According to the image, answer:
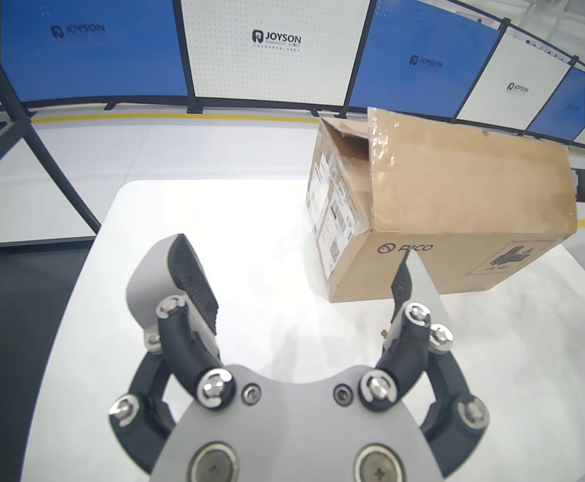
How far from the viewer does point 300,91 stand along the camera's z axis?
6.772 ft

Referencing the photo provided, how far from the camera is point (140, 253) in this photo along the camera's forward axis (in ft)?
1.095

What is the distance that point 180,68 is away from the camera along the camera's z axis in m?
1.735

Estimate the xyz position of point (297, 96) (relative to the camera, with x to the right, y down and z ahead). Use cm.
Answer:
(-0.7, -141.3, 209.4)

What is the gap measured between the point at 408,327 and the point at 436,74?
3049 mm

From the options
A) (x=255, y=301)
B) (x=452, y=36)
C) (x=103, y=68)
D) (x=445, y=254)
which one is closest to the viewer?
(x=445, y=254)

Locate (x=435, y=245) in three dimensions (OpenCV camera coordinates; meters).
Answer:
(0.146, 0.004, 0.229)

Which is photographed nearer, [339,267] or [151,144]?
[339,267]

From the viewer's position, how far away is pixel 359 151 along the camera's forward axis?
27.3 centimetres

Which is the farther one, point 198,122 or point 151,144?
point 198,122

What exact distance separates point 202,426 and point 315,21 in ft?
8.034

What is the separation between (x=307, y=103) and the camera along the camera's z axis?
2.163 metres

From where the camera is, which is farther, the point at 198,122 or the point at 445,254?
the point at 198,122

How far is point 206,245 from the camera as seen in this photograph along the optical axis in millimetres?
360

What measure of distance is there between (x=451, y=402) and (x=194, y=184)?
1.608 feet

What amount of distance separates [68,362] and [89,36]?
241.3 centimetres

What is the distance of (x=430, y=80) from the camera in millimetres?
2174

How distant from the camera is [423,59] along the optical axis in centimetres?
200.7

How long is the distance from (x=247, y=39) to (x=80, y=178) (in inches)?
63.66

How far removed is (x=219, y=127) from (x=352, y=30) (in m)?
1.407

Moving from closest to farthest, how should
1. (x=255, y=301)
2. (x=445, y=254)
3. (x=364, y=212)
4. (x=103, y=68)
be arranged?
(x=364, y=212) < (x=445, y=254) < (x=255, y=301) < (x=103, y=68)

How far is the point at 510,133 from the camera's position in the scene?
2.807 metres

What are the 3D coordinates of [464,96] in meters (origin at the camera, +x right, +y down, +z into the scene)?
(1.914, -1.676, 2.363)
